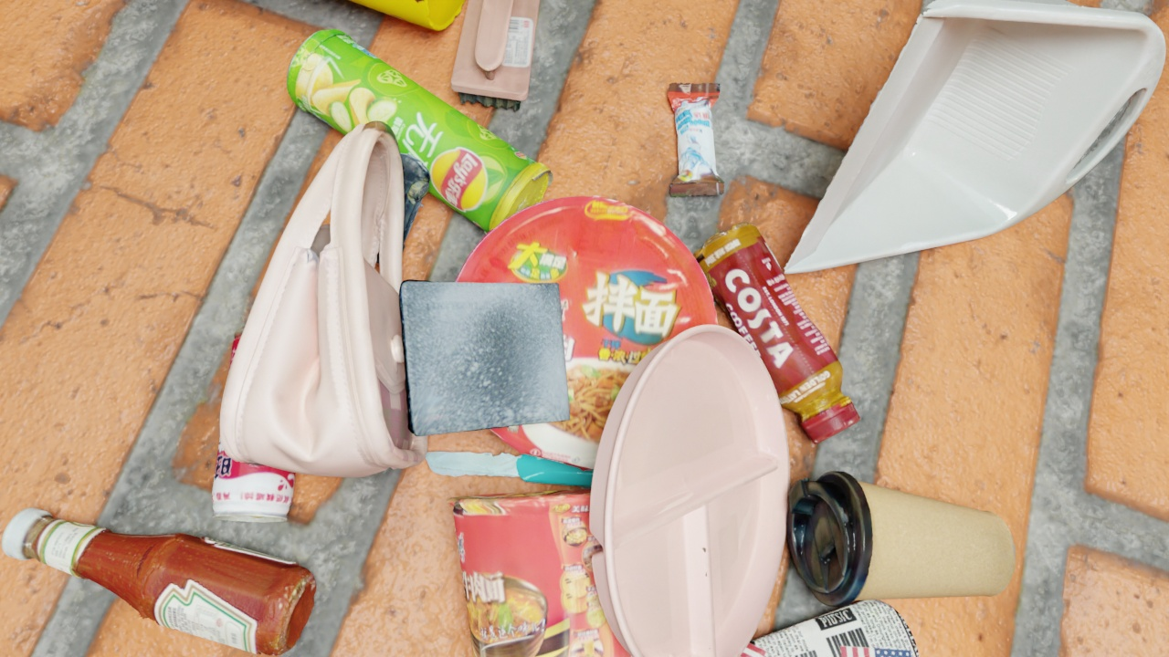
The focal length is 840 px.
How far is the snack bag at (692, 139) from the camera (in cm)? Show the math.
Opposite edges: (694, 83), (696, 196)
Actual span across the view ≈ 9.7 cm
Span in the image = sqrt((696 - 694)^2 + (196 - 83)^2) = 113 px
Distance from the camera = focal length * actual span / span in the image = 840 * 9.7 / 113 = 72.1 cm
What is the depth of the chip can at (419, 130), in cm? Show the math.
Opposite edges: (295, 52), (530, 206)
Actual span across the view ≈ 22.4 cm
Span in the image = sqrt((530 - 295)^2 + (206 - 52)^2) = 281 px
Distance from the camera = focal length * actual span / span in the image = 840 * 22.4 / 281 = 67.0 cm
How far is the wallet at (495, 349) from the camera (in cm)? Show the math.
Opposite edges: (404, 358), (565, 358)
Actual span across the view ≈ 10.5 cm
Span in the image = 565 - 404 = 161 px
Distance from the camera = focal length * actual span / span in the image = 840 * 10.5 / 161 = 54.8 cm
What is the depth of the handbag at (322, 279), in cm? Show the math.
Opposite edges: (349, 133), (376, 474)
Actual span across the view ≈ 22.5 cm
Span in the image = sqrt((376 - 349)^2 + (474 - 133)^2) = 342 px
Distance from the camera = focal length * actual span / span in the image = 840 * 22.5 / 342 = 55.3 cm
